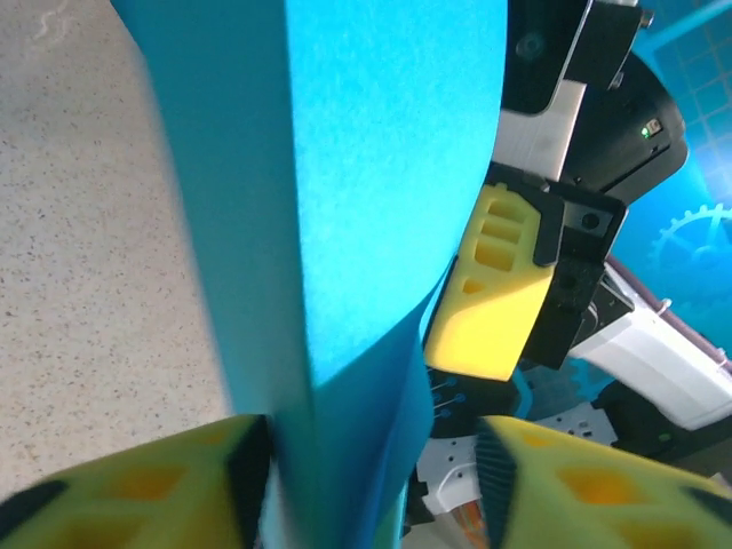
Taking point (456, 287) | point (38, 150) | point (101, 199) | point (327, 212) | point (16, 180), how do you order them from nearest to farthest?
point (327, 212)
point (456, 287)
point (16, 180)
point (38, 150)
point (101, 199)

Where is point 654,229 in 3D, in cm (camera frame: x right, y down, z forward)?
(31.5, -4.9, 48.1)

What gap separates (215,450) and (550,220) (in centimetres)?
10.6

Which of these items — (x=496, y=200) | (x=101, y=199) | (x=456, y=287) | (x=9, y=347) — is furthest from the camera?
(x=101, y=199)

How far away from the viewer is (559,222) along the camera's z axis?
0.422 feet

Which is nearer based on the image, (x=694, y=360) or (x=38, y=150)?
(x=694, y=360)

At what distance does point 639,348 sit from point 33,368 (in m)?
0.44

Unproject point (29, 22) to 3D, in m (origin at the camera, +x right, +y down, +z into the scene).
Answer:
(-0.364, -0.272, 0.478)

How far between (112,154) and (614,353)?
0.53 metres

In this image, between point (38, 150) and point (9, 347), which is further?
point (38, 150)

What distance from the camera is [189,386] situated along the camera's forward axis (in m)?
0.45

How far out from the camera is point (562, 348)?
168 millimetres

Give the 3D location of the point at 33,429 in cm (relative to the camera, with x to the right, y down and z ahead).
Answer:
(-23.5, 11.0, 31.1)

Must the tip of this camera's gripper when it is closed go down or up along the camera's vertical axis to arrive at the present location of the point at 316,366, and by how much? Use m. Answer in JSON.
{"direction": "up", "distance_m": 0.020}

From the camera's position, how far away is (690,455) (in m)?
0.37

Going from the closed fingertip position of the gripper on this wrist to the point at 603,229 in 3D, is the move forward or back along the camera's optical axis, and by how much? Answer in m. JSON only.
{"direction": "forward", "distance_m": 0.071}

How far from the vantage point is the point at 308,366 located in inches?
2.74

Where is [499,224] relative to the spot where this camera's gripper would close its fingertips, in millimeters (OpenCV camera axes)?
(36, -48, 32)

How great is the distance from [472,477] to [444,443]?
1.84 inches

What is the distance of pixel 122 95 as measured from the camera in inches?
22.08

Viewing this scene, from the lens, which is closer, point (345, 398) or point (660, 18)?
point (345, 398)

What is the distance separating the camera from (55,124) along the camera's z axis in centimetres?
44.7

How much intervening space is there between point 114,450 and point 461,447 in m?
0.32

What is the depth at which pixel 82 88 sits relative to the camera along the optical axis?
0.50 metres

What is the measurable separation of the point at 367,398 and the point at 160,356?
409 millimetres

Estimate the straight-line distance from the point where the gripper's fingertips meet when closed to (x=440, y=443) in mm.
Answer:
413

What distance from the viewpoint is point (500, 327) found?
107 millimetres
